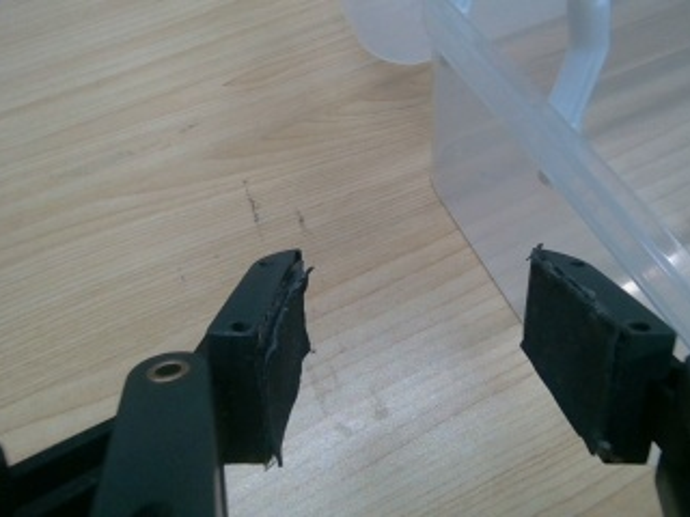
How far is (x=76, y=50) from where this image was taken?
328mm

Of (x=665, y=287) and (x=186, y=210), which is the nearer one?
(x=665, y=287)

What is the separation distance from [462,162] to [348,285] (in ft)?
0.245

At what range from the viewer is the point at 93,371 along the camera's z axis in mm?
211

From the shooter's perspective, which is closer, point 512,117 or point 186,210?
point 512,117

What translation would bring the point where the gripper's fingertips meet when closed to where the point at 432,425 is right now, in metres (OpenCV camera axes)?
(0.020, 0.059, 0.070)

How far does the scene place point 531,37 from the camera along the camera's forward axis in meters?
0.283

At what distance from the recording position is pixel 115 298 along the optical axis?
0.228 metres

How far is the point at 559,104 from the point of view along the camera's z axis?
0.121 metres

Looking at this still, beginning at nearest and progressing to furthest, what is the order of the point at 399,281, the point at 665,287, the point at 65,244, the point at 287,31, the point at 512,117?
the point at 665,287
the point at 512,117
the point at 399,281
the point at 65,244
the point at 287,31

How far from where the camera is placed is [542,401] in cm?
18.2

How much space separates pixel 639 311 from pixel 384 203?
6.46 inches

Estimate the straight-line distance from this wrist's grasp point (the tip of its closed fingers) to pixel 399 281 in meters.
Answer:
0.102

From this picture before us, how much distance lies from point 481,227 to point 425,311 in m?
0.044

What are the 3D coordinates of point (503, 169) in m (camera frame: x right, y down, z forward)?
(0.057, -0.032, 0.165)

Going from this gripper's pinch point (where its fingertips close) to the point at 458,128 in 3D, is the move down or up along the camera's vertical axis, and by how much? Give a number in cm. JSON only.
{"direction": "up", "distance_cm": 5.9}

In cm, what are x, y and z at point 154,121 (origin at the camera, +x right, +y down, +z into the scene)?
(-11.4, -8.2, 28.5)

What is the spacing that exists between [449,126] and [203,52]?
200mm

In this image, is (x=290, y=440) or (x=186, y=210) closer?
(x=290, y=440)

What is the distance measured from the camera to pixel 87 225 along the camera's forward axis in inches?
9.93

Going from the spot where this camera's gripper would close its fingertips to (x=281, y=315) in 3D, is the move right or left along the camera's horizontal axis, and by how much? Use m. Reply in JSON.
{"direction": "left", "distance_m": 0.027}

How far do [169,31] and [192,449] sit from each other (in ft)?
1.121

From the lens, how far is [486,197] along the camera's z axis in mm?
187

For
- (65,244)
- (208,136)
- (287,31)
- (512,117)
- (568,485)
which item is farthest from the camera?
(287,31)

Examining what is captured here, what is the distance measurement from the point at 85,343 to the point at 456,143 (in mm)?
188

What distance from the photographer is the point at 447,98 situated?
0.595 ft

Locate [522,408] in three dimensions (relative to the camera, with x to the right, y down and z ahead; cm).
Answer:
(7.0, 5.9, 18.1)
